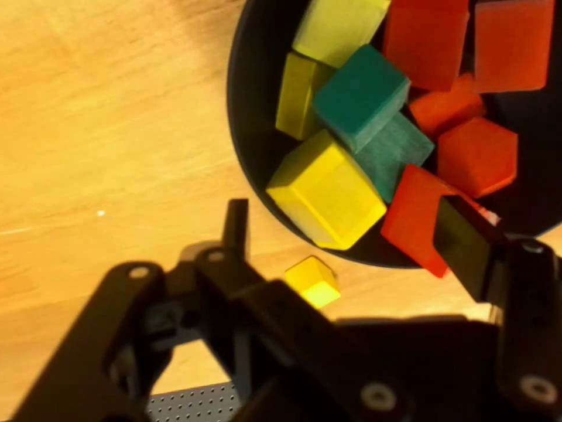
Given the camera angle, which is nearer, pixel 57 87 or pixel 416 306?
pixel 57 87

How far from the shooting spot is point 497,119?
0.221 m

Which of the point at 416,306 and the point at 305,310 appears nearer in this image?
the point at 305,310

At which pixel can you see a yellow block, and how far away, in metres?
(334, 196), 0.189 metres

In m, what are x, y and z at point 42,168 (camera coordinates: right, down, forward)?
(-0.143, -0.025, 0.260)

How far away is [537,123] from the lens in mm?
210

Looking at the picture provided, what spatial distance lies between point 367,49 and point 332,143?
43mm

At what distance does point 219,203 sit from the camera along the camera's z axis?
0.871 feet

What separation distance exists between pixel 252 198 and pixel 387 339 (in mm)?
184

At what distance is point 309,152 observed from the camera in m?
0.196

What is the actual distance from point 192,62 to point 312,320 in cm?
17.5

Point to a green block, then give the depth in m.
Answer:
[360,94], 0.185 m

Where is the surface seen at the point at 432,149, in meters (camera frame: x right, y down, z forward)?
(0.076, -0.031, 0.216)

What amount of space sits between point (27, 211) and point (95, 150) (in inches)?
2.82

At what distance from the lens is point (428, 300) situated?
0.989ft

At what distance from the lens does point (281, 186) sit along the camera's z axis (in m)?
0.187

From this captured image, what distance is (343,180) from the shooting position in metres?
0.190

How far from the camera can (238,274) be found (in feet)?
0.346

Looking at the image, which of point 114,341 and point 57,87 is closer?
point 114,341
